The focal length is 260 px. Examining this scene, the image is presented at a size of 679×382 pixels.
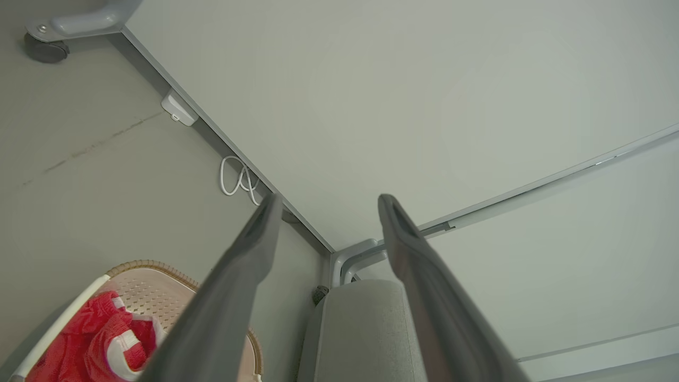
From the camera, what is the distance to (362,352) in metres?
0.552

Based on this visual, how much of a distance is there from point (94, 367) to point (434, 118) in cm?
76.0

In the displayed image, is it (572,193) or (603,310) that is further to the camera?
(603,310)

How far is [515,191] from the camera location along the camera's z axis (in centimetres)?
77.7

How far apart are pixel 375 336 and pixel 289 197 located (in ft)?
1.557

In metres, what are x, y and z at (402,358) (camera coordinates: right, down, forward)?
(0.130, 0.358, 0.518)

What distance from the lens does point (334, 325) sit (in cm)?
64.3

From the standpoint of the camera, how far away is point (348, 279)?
39.01 inches

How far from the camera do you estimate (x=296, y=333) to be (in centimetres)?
74.1

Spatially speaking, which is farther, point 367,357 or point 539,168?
point 539,168

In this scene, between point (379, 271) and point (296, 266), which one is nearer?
point (296, 266)

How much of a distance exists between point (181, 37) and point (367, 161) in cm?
55.8

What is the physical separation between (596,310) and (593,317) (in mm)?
54

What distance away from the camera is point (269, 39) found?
58.7 cm

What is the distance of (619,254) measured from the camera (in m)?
0.863

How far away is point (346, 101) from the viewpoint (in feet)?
2.150

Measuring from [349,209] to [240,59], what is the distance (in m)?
0.533

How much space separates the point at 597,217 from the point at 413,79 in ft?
2.473

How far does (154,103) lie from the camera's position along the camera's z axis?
2.178 ft

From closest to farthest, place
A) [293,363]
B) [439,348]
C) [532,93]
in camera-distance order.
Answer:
[439,348] < [532,93] < [293,363]

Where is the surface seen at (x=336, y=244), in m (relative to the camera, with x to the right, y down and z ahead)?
(-0.008, 0.230, 0.966)

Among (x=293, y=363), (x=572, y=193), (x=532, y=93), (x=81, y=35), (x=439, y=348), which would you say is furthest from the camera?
(x=572, y=193)

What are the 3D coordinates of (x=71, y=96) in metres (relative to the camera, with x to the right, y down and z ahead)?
(-0.538, -0.175, 0.494)
